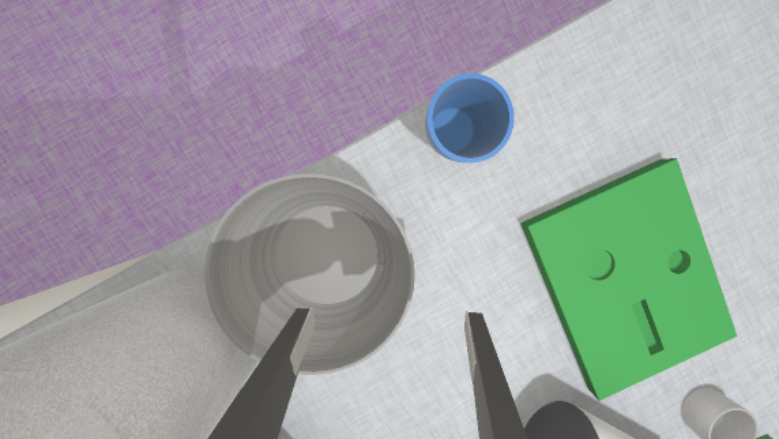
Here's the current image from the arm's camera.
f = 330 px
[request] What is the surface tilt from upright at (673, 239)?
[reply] 90 deg.
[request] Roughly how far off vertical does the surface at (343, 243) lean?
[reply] 90 deg.
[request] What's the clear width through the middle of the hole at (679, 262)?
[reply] 0.7 inches.
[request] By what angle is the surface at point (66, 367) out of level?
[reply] 90 deg.
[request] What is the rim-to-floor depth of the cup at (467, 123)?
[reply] 2.0 inches.
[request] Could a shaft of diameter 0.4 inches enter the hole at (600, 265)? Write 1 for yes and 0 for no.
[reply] 1
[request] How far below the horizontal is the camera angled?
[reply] 81 deg.
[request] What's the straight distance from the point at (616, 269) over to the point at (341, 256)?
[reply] 7.5 inches.
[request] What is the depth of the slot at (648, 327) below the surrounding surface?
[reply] 0.3 inches.
